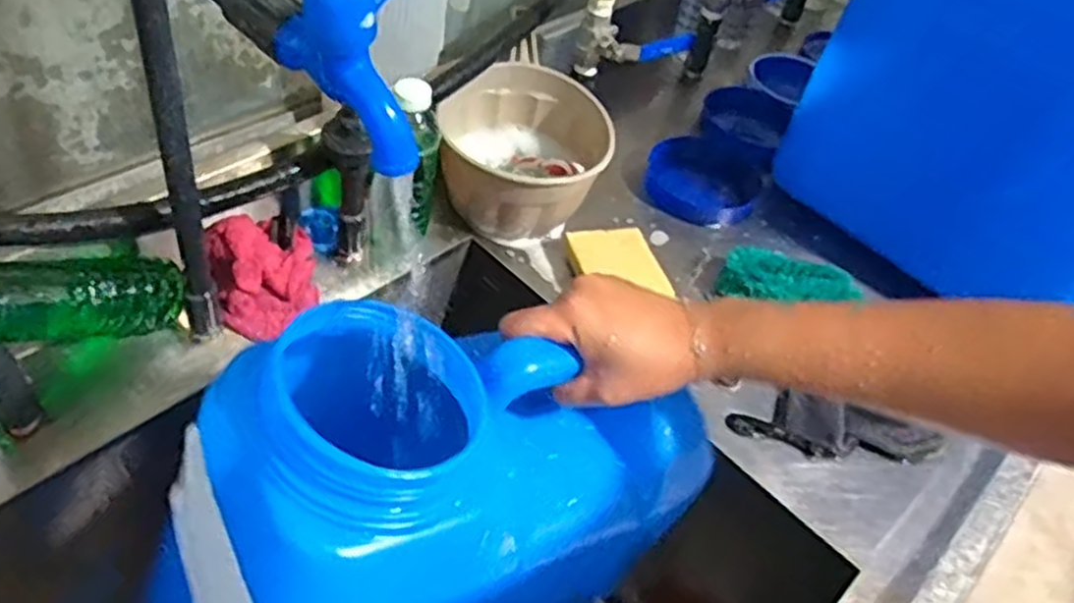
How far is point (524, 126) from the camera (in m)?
0.716
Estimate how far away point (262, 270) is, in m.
0.643
